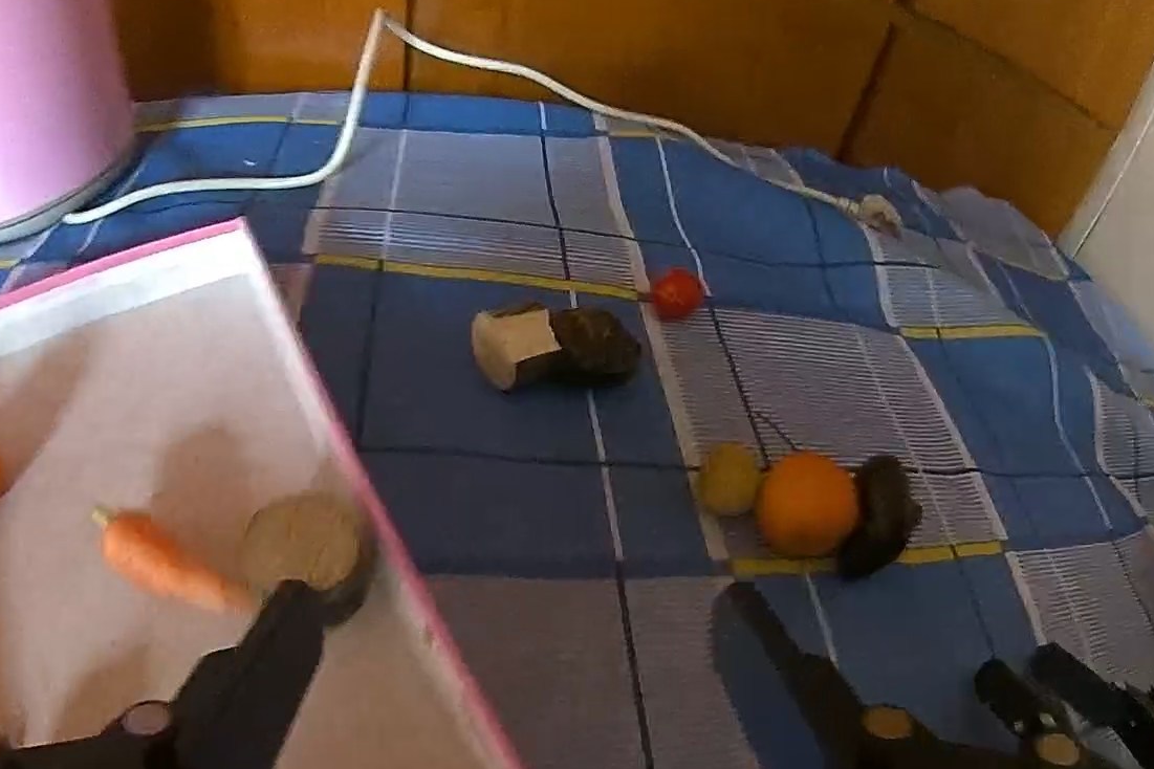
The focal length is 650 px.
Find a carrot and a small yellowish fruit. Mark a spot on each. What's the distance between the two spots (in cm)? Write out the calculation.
Carrot: at (167, 563), depth ≈ 17.1 cm
Small yellowish fruit: at (731, 479), depth ≈ 23.5 cm
Gap in the image plane ≈ 18.8 cm
Depth gap = 23.5 - 17.1 = 6.4 cm
Straight-line distance = √(gap in the image plane² + depth gap²) = √(18.8² + 6.4²) = 19.9 cm
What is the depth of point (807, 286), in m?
0.361
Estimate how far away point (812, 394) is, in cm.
30.2
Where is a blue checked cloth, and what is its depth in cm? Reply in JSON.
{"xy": [626, 671], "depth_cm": 19.7}
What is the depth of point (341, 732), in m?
0.166
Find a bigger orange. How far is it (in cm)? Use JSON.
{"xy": [809, 505], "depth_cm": 21.5}
